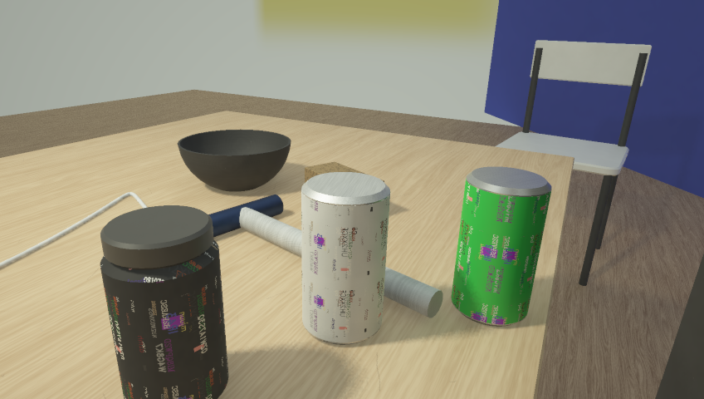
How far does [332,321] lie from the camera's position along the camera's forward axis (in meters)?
0.347

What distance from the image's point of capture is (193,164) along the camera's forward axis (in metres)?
0.631

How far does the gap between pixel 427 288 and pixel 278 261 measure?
16.6cm

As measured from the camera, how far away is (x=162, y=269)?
0.815 ft

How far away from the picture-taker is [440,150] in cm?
93.8

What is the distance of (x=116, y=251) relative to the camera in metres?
0.243

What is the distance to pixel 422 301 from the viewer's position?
0.386 meters

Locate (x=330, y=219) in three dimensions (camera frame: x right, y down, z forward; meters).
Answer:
(-0.015, 0.013, 0.319)

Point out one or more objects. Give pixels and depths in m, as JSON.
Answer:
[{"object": "can", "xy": [499, 243], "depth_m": 0.358}, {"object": "bowl", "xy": [235, 166], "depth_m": 0.618}]

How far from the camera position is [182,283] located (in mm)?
252

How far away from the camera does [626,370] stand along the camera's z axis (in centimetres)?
130.3

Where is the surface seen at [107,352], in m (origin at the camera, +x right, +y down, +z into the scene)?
(-0.180, 0.113, 0.342)

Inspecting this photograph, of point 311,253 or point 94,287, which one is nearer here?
point 311,253

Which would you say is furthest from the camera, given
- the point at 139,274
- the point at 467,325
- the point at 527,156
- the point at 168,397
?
the point at 527,156

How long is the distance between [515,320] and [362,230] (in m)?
0.162

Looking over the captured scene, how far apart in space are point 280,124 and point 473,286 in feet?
2.764

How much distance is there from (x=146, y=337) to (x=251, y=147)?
20.90 inches

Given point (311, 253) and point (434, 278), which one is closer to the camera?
point (311, 253)
